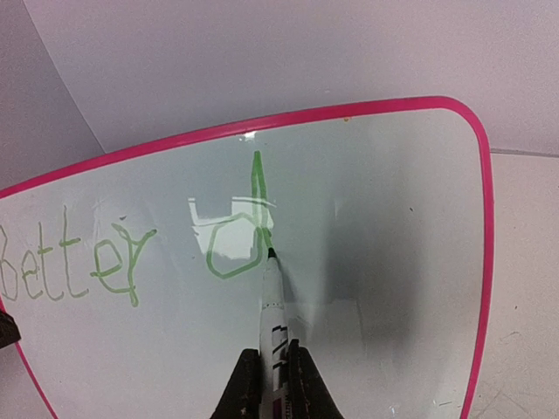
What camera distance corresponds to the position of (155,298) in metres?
0.158

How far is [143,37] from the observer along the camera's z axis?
47.0 cm

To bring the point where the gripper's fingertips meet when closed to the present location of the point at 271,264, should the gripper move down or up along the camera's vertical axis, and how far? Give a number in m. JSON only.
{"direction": "up", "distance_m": 0.025}

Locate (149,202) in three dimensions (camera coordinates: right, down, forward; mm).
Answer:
(-65, -4, 150)

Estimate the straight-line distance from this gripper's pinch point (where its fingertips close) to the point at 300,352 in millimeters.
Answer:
12

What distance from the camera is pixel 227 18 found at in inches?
16.37

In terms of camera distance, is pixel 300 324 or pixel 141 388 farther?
pixel 141 388

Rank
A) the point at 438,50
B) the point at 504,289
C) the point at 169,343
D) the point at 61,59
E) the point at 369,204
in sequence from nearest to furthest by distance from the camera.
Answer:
the point at 369,204
the point at 169,343
the point at 504,289
the point at 438,50
the point at 61,59

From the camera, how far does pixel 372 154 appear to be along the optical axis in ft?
0.434

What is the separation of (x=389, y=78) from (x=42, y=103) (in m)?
0.758

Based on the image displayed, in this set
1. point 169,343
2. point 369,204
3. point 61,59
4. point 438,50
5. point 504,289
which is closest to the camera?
point 369,204

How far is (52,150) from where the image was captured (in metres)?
0.603

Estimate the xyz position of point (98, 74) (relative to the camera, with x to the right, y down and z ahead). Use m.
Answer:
(-0.401, -0.311, 0.561)

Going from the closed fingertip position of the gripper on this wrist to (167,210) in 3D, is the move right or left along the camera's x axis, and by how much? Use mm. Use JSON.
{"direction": "left", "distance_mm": 57}

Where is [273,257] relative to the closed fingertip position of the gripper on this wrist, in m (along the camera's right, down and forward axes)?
(-0.002, -0.028, 0.051)

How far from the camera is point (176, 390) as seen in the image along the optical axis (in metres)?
0.165

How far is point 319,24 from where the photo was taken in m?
0.391

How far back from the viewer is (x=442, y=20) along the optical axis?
0.323 meters

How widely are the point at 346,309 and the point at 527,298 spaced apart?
0.281 metres

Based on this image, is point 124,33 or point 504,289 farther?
point 124,33

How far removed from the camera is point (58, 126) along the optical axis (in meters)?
0.611

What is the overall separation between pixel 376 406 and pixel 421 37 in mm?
454

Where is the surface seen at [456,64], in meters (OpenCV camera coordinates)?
(0.280, -0.224, 0.364)

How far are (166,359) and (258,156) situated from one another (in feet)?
0.438

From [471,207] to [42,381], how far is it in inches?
14.05

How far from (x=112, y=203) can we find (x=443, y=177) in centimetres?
17.5
